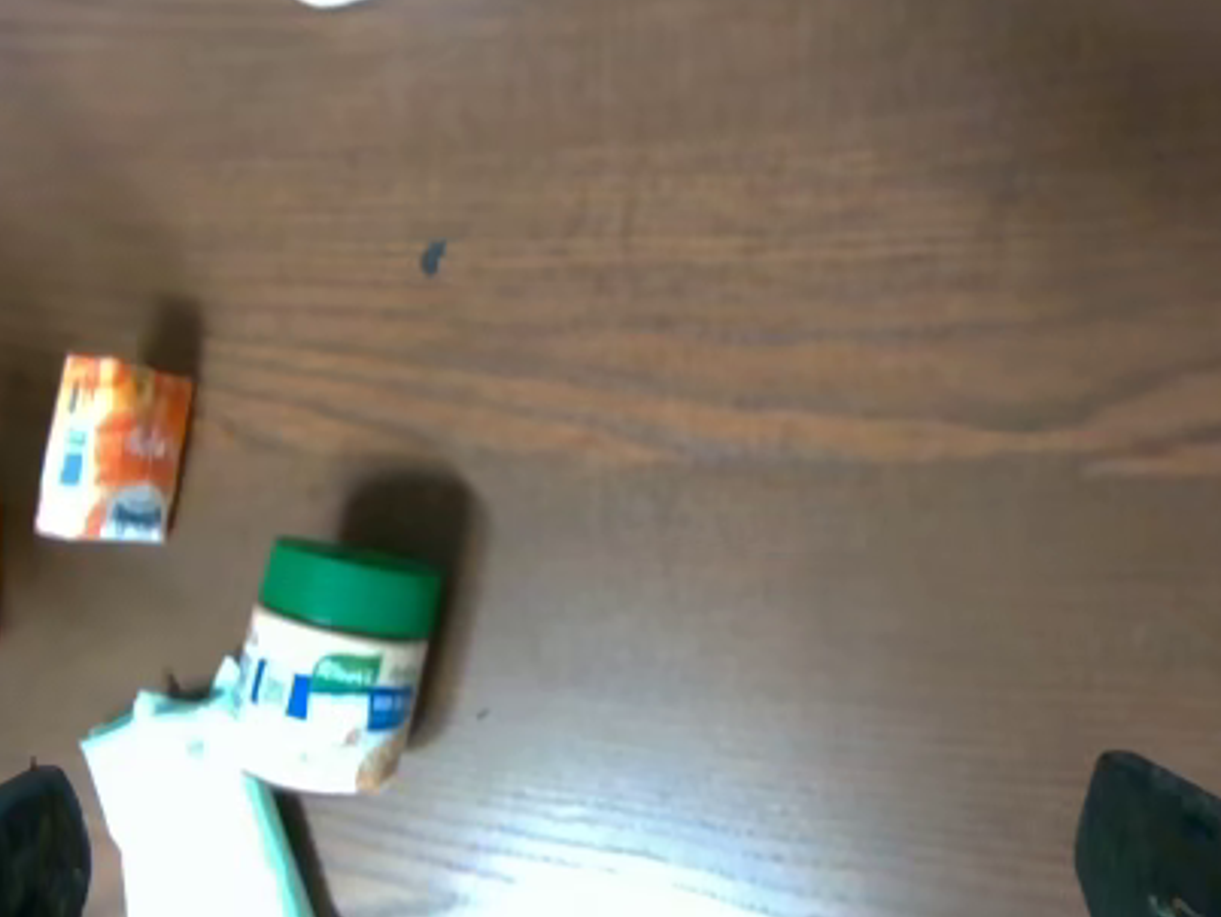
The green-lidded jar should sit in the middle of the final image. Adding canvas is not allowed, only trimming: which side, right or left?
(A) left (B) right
(B) right
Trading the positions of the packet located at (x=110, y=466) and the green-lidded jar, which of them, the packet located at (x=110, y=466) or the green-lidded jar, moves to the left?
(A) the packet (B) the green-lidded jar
(B) the green-lidded jar
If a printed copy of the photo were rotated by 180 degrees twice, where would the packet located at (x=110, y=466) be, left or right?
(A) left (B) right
(A) left
